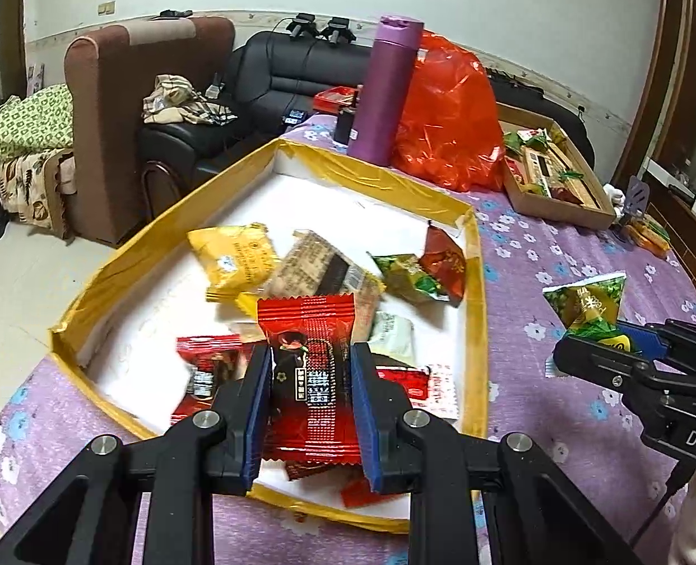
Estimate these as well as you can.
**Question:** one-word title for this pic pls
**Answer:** Snacks

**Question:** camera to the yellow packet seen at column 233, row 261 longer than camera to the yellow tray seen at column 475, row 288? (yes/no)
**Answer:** no

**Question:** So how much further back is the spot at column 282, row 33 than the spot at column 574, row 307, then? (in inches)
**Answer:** 47.6

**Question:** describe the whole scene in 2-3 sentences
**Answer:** A black gripper in the foreground holds a red packet over a white box edged with yellow tape, which has several more colorful packets in it, and another gripper at the right holds a green and gold packet. The box sits on a purple flowered tablecloth along with a purple bottle, a red plastic bag and a cardboard box of more items. Behind the table are a black sofa and a brown upholstered seat against a pale wall.

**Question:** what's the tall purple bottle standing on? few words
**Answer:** the purple floral tablecloth

